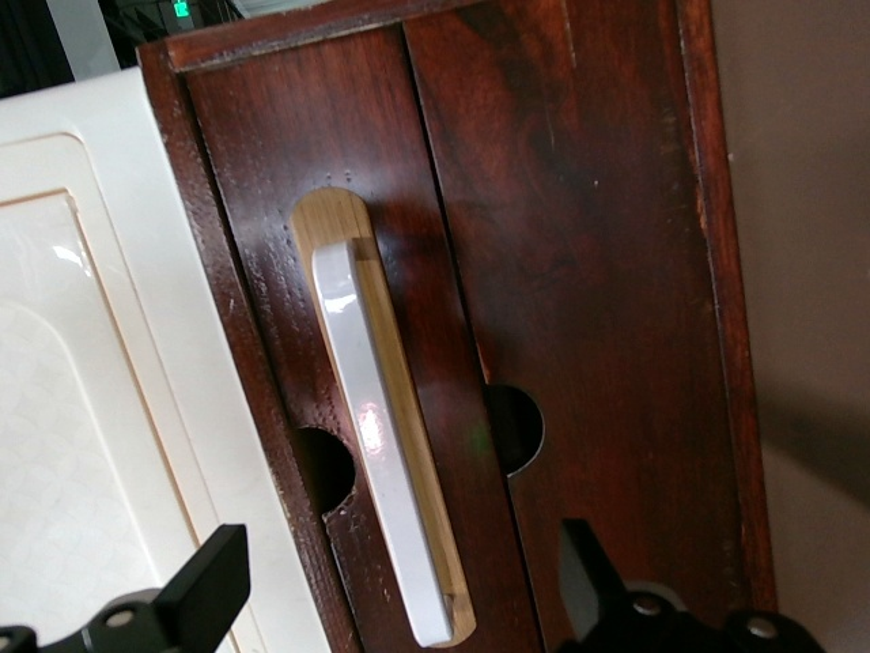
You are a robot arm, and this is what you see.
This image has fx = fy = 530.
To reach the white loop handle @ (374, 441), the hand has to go left.
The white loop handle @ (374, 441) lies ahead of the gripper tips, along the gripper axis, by 2.6 cm.
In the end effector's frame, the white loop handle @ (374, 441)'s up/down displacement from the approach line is 1.0 cm up.
